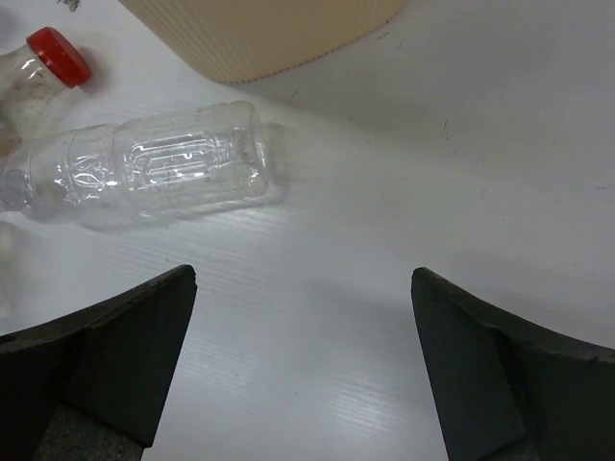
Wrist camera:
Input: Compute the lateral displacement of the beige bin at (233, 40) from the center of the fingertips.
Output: Relative to the jaws, the side-to-side position of the beige bin at (233, 40) is 1.7 inches to the left.
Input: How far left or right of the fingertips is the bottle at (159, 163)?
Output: The sideways correction needed to align the end effector with the bottle at (159, 163) is 4.6 inches to the left.
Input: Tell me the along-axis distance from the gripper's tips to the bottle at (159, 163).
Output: The gripper's remaining advance to be level with the bottle at (159, 163) is 5.6 inches.
